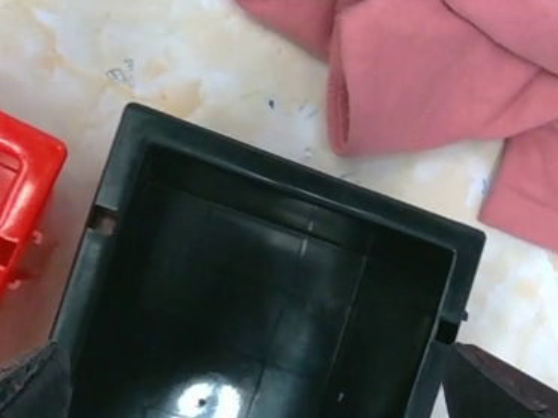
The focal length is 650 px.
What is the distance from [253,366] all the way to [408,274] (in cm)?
7.7

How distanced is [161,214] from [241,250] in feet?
0.117

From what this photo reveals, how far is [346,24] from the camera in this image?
0.240m

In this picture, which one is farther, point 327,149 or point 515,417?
point 327,149

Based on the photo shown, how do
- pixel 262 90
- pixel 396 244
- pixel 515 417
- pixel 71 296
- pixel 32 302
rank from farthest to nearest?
pixel 262 90
pixel 32 302
pixel 396 244
pixel 71 296
pixel 515 417

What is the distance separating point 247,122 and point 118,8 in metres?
0.069

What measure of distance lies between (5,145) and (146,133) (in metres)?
0.039

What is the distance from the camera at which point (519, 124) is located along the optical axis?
276 millimetres

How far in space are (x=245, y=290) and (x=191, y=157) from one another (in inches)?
3.53

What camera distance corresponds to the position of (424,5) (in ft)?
0.796

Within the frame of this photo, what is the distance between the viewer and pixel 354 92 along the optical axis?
245mm

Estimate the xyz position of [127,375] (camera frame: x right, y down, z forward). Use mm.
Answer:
(-61, 66, 255)

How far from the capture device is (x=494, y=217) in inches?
11.55

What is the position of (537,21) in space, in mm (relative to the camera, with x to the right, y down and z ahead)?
(96, -69, 247)

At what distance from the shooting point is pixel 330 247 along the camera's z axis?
277 millimetres

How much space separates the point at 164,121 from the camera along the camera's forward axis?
19.1 cm

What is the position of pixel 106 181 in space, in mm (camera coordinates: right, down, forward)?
(-49, -8, 187)

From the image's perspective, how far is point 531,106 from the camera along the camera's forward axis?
272mm

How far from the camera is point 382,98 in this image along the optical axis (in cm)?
25.0

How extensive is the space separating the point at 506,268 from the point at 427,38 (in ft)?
0.379

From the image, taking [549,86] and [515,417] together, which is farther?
[549,86]

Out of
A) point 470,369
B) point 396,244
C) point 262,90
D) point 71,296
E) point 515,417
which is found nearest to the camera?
point 515,417
